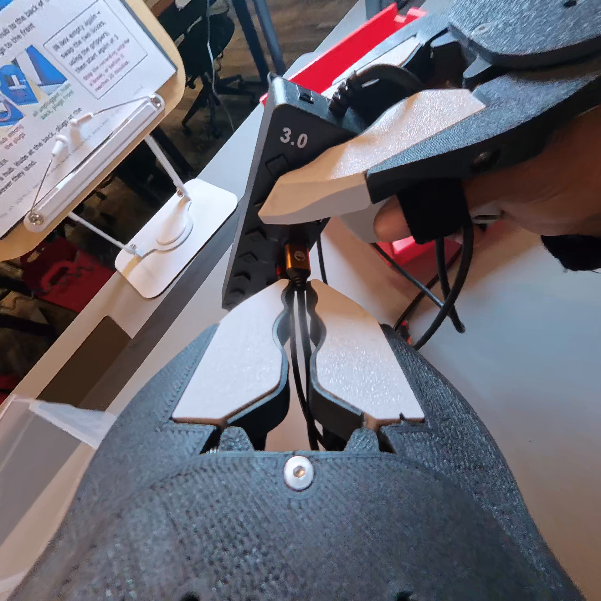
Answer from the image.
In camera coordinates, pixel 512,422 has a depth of 206 millimeters.
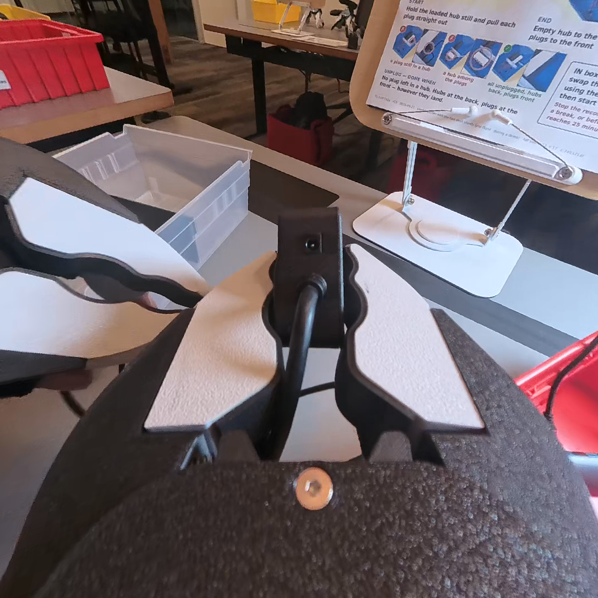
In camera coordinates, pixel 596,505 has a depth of 239 millimeters.
